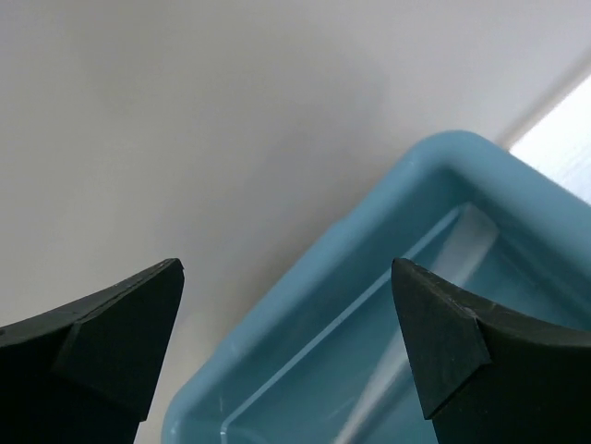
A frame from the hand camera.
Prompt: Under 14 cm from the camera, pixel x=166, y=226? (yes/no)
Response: no

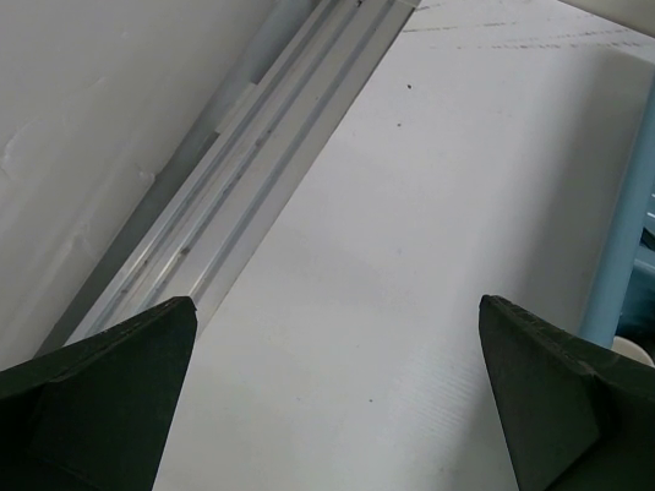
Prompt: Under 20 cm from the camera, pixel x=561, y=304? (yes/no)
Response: no

